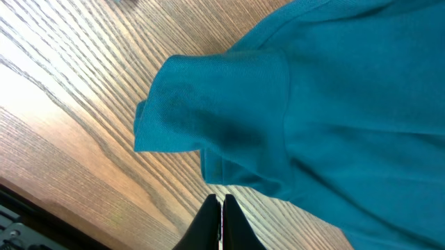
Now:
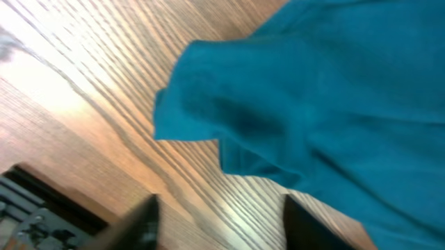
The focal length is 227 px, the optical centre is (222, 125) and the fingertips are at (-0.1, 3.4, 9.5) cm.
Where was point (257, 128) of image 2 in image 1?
[237, 139]
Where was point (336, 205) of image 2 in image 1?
[315, 212]
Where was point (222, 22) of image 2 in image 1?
[202, 37]
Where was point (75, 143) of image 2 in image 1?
[53, 154]
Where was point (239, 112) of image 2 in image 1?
[219, 124]
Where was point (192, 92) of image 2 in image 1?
[172, 104]
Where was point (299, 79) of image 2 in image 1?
[277, 91]
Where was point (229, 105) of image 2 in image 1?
[209, 118]
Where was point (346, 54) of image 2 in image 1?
[320, 68]
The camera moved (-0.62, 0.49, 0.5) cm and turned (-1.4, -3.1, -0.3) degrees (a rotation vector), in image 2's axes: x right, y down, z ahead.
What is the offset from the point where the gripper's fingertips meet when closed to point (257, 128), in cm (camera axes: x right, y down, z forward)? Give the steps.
Same point in image 1: (237, 139)
Lens distortion: small
With the camera's turn undone = (237, 139) rotated by (1.4, 3.1, 0.3) degrees = (249, 134)
Shift in x = 249 - 257 = -8 px, too small to triangulate
Depth ≈ 22.6 cm
Right of the camera = (x - centre x) * depth / focal length = (257 - 222) * 22.6 / 227 = 3.5 cm
Down from the camera = (y - centre y) * depth / focal length = (128 - 125) * 22.6 / 227 = 0.3 cm
From the fingertips = (right, down, depth) - fingertips = (3.5, 0.3, 22.6) - (-0.1, 3.4, 9.5) = (3.6, -3.1, 13.1) cm
Between the fingers? no
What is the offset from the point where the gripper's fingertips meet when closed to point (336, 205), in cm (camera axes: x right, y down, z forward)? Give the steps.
Same point in image 1: (315, 212)
Lens distortion: small
With the camera's turn undone = (315, 212) rotated by (1.4, 3.1, 0.3) degrees = (328, 208)
Shift in x = 328 - 336 = -8 px, too small to triangulate
Depth ≈ 27.0 cm
Right of the camera = (x - centre x) * depth / focal length = (336 - 222) * 27.0 / 227 = 13.6 cm
Down from the camera = (y - centre y) * depth / focal length = (205 - 125) * 27.0 / 227 = 9.5 cm
From the fingertips = (right, down, depth) - fingertips = (13.6, 9.5, 27.0) - (-0.1, 3.4, 9.5) = (13.7, 6.1, 17.5) cm
Between the fingers? no
